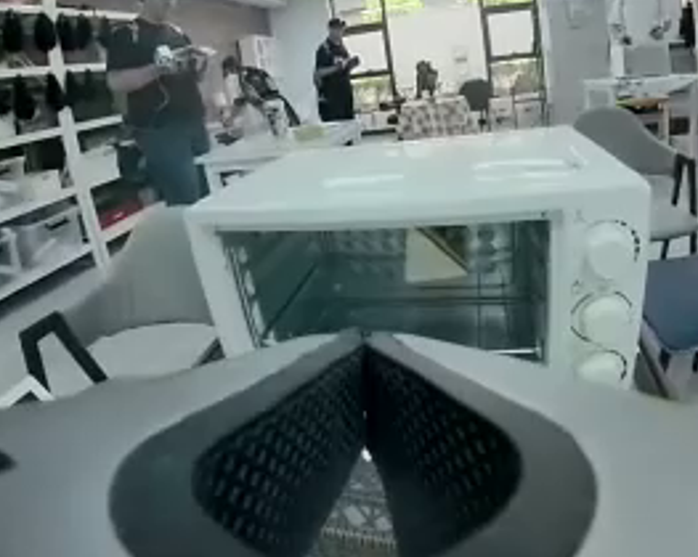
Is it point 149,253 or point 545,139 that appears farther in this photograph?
point 149,253

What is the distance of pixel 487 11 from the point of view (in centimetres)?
387.5

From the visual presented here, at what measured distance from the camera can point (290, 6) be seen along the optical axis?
4212mm

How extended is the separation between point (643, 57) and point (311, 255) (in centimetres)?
337.5

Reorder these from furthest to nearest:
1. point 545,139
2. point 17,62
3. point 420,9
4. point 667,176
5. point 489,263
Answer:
point 420,9
point 17,62
point 667,176
point 489,263
point 545,139

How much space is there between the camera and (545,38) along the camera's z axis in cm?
396.7

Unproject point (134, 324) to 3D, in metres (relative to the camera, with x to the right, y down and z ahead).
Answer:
(-0.524, 0.136, 0.969)

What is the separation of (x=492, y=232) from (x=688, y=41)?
6.45 meters

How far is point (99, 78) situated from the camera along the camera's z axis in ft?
8.41

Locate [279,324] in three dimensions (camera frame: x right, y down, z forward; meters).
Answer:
(-0.086, 0.060, 0.519)

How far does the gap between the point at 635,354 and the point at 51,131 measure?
10.314ft

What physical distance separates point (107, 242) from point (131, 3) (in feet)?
8.04

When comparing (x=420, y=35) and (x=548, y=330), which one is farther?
(x=420, y=35)

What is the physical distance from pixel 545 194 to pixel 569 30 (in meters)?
5.26

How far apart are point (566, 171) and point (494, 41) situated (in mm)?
4889

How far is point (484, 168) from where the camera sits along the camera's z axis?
361mm

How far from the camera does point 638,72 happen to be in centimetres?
243.8

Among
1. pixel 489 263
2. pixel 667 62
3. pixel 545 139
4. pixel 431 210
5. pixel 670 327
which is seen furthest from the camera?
pixel 667 62

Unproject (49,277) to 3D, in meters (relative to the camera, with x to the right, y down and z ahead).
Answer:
(-2.173, 0.123, 2.656)

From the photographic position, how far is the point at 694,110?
8.100 feet

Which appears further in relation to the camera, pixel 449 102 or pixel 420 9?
pixel 420 9

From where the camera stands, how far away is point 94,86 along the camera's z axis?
2529 millimetres

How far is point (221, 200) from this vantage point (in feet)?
1.30
